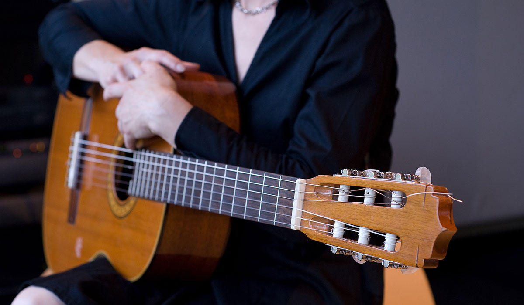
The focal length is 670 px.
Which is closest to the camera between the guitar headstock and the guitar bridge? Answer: guitar headstock
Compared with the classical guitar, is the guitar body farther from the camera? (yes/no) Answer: Yes
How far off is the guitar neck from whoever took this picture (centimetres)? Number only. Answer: 76.9
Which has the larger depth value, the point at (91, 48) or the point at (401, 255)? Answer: point at (91, 48)
